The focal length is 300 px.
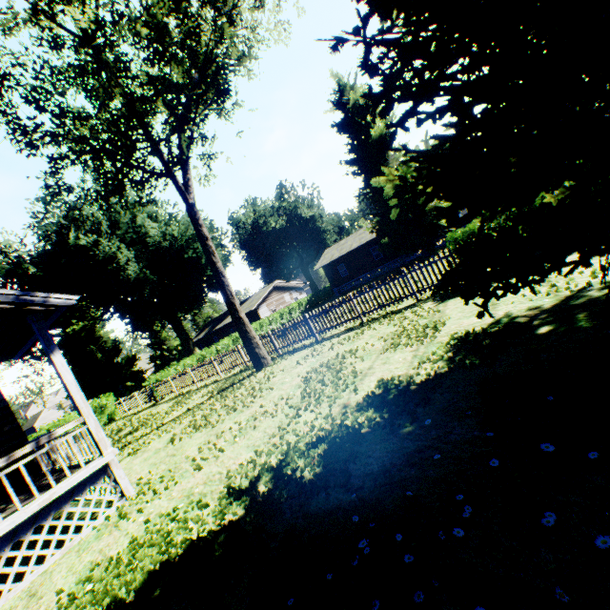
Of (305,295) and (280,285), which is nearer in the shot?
(280,285)

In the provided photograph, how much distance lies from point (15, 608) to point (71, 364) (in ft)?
200

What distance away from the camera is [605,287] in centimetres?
526

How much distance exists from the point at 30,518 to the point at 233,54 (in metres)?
20.0

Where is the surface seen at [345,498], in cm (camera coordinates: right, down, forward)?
(45, 217, 342)

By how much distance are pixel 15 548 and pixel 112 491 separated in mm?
2645

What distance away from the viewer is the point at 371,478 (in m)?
3.52

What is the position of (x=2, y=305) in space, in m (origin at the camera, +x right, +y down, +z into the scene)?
(-6.14, 0.01, 6.19)

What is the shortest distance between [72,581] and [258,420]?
3.86 metres

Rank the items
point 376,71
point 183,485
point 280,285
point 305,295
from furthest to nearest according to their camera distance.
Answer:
point 305,295 > point 280,285 > point 183,485 > point 376,71

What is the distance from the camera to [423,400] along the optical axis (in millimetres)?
4488

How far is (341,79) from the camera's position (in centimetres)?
3014

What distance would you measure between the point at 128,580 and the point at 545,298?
320 inches

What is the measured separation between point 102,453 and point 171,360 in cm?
5458

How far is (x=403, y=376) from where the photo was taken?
19.0 ft

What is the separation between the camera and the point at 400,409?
4.54m

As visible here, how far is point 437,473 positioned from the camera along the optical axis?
3.12 metres

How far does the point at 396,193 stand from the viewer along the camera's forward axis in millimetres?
30047

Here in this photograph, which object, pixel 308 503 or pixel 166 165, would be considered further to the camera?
pixel 166 165

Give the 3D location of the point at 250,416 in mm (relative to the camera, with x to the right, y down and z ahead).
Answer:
(-1453, 2969, 8086)

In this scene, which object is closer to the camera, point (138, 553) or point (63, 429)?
point (138, 553)

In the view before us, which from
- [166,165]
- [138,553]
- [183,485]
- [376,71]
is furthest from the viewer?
[166,165]

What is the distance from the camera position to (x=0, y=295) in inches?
229
